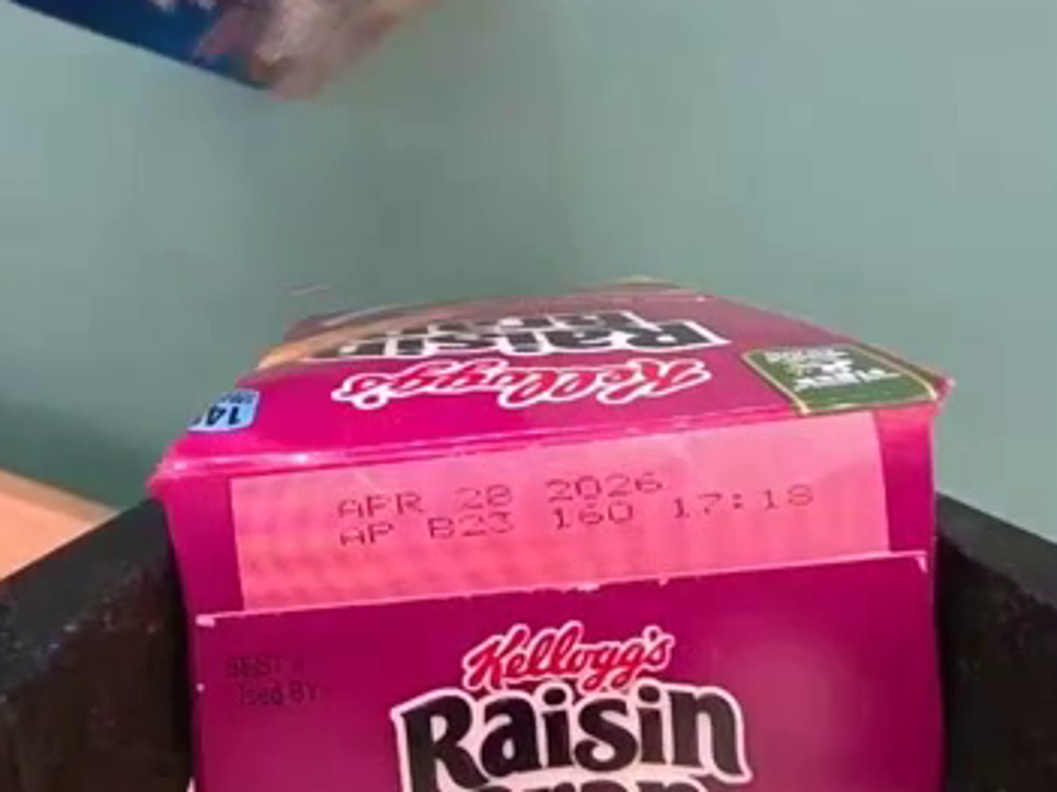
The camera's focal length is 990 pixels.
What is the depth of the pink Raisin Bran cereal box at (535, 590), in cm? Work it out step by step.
Real span ≈ 6.5 cm
Endpoints: (189, 624), (932, 553)
Span in the image = √((932 - 189)² + (624 - 553)²) = 746 px
Depth = focal length × real span / span in the image = 990 × 6.5 / 746 = 8.6 cm
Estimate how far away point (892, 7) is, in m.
0.231
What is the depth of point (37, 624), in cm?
6.9
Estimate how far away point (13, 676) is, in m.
0.062
